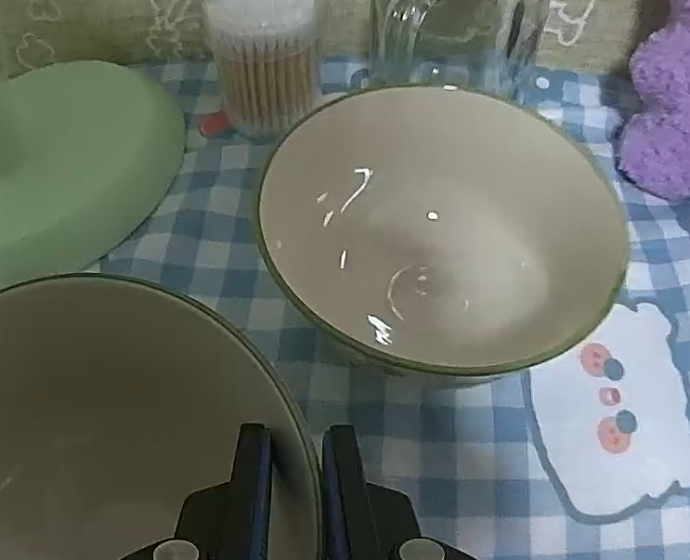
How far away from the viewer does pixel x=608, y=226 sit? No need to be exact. ~18 centimetres.
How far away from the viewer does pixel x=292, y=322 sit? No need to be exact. ~24 centimetres.
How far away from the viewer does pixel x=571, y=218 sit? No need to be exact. ~20 centimetres.
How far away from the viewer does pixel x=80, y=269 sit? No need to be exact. ~25 centimetres.
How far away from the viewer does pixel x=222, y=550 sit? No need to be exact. ~7 centimetres.
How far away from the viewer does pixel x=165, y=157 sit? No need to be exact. ~28 centimetres.
